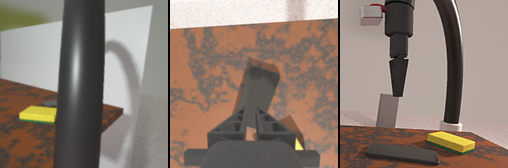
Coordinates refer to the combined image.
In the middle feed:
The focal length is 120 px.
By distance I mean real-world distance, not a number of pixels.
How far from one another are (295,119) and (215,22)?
89.4cm

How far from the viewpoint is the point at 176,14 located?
2.826 feet

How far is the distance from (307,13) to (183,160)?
1.068 metres

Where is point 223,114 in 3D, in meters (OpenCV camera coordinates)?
(-0.079, 0.080, 0.299)

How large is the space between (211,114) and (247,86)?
0.411 feet

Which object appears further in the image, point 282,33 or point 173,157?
point 173,157

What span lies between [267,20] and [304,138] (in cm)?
82.2

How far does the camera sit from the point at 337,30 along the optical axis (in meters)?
0.245

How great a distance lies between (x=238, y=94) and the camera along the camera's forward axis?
28.5 centimetres

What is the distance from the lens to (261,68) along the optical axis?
0.260 metres

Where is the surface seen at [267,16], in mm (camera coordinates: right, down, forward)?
(100, -496, 851)

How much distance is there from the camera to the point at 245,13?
85.0 centimetres

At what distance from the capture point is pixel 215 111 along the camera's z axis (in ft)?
0.977

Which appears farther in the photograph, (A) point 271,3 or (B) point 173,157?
(A) point 271,3

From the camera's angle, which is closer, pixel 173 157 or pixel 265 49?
pixel 265 49

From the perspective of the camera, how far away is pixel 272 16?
849mm

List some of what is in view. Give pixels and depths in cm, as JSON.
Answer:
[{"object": "phone", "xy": [258, 91], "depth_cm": 27.3}]

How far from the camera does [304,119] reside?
29.6 cm
